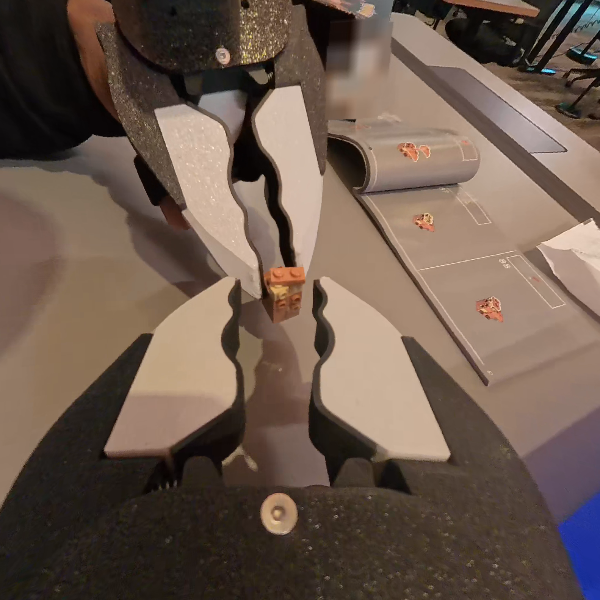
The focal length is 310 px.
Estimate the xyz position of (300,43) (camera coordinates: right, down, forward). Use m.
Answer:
(0.000, -0.116, 0.140)

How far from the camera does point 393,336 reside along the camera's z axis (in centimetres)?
9.6

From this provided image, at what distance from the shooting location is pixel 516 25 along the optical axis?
2223 millimetres

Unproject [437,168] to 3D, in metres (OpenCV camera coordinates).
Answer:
(0.128, -0.123, 0.298)

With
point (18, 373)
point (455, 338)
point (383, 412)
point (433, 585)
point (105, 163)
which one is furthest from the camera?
point (105, 163)

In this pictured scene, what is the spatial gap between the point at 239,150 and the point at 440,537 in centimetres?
17.9

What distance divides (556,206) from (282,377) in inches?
14.95

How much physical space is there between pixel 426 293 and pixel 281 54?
0.587 ft

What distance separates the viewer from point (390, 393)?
3.04 inches

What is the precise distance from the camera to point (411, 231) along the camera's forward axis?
0.909 feet

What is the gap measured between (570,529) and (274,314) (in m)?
0.18

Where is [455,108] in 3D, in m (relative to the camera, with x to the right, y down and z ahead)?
(0.224, -0.278, 0.466)

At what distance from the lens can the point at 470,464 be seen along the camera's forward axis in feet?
0.21

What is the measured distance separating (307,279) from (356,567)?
0.19 m

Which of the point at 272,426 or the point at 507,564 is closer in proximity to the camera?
the point at 507,564

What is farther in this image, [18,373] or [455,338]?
[455,338]

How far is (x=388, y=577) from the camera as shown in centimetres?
4.4

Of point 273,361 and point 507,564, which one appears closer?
point 507,564

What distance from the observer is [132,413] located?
6.6 cm

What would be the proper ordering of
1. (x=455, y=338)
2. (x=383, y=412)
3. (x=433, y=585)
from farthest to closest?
(x=455, y=338) > (x=383, y=412) > (x=433, y=585)

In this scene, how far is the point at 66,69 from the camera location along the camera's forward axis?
17.7 centimetres

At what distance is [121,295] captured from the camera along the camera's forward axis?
184 millimetres

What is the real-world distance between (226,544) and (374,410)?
41 mm
